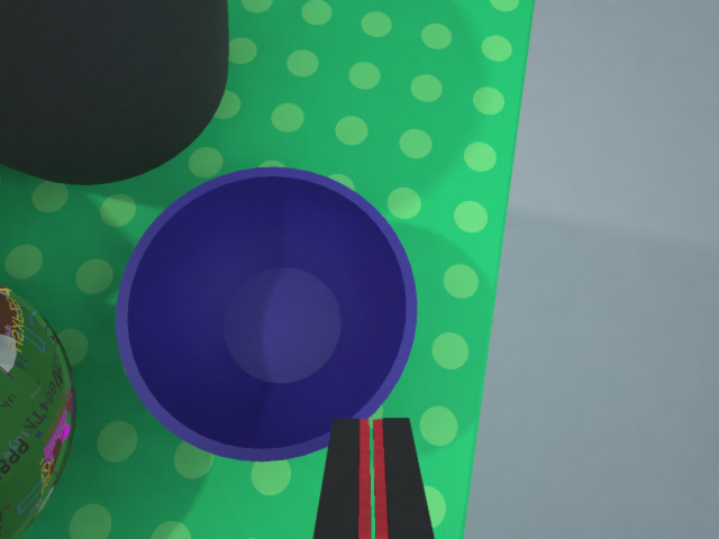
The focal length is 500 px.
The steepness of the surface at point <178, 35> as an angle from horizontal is 85°.
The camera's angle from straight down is 15°.
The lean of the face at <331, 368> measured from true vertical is 46°.
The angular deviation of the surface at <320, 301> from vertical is 90°.
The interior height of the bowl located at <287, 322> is 45 mm.
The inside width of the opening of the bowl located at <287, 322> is 96 mm.
